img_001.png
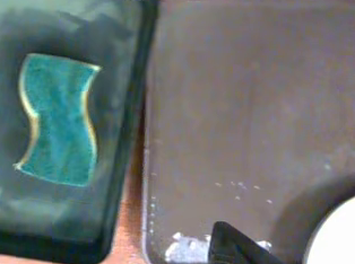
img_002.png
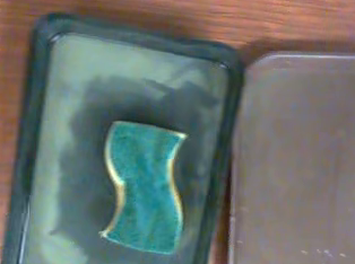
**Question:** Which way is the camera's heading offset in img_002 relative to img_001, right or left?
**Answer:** Left.

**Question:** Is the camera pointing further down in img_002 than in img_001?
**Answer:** No.

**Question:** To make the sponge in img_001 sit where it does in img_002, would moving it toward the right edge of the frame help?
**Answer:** Yes.

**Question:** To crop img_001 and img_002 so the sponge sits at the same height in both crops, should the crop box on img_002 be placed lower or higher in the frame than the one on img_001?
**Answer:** Lower.

